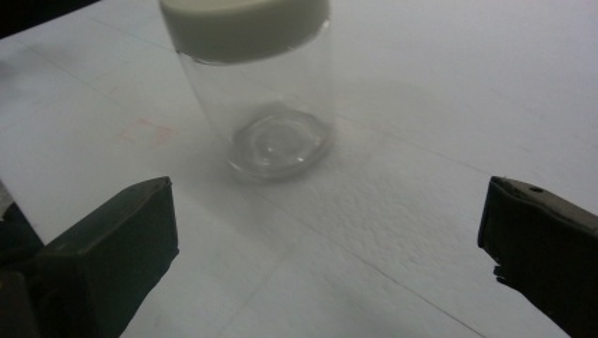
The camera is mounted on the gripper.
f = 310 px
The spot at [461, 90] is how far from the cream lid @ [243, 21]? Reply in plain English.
A string stretched from the cream lid @ [243, 21] to the spot at [461, 90] would measure 7.6 in.
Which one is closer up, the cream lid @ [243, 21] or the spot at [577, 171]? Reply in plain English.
Of the cream lid @ [243, 21] and the spot at [577, 171], the shallower in depth is the cream lid @ [243, 21].
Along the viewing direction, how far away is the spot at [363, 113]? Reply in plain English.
The spot at [363, 113] is at a depth of 9.5 in.
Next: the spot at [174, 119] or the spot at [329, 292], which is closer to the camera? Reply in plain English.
Of the spot at [174, 119] and the spot at [329, 292], the shallower in depth is the spot at [329, 292].
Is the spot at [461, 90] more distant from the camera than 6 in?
yes
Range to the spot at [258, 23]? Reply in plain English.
From the viewpoint of this photo, the spot at [258, 23] is 5.0 in away.
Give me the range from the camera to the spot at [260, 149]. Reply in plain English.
The camera sees the spot at [260, 149] at a depth of 9.0 in.
